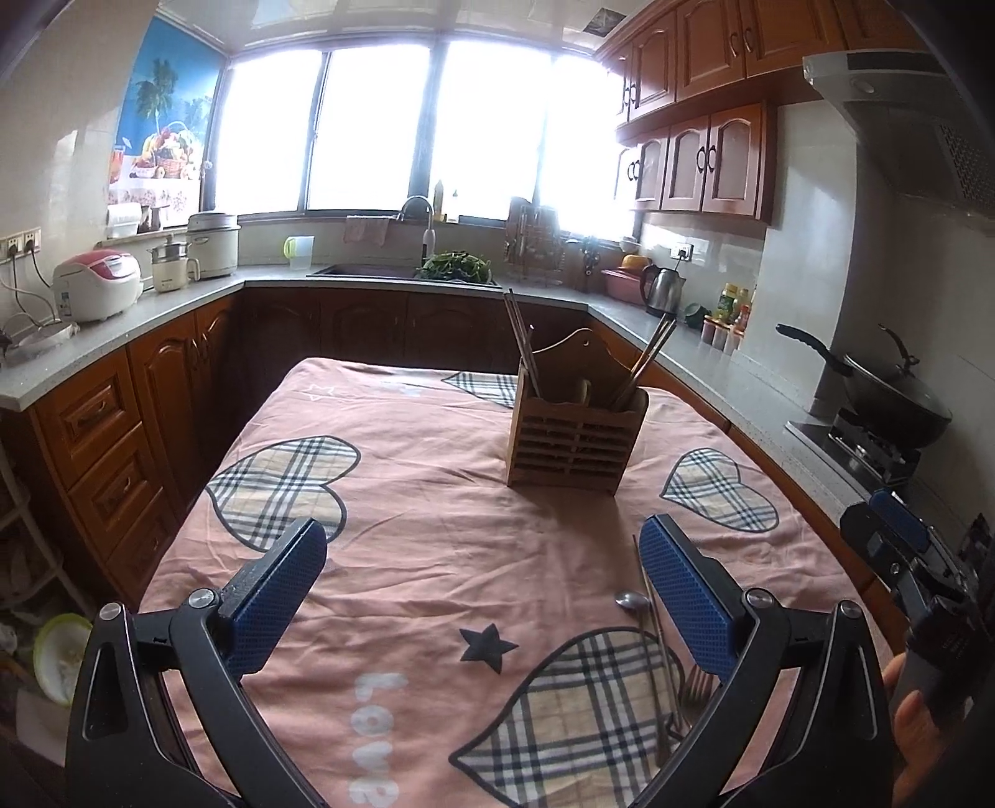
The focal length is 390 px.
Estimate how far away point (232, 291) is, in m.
1.215
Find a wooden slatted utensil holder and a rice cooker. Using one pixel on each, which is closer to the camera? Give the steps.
Wooden slatted utensil holder: at (564, 441), depth ≈ 42.3 cm
Rice cooker: at (212, 234), depth ≈ 121.6 cm
Depths: 42.3 < 121.6
Answer: wooden slatted utensil holder
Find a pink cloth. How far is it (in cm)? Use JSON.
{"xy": [367, 694], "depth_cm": 20.1}
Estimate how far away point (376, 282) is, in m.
1.356
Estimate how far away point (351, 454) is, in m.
0.458
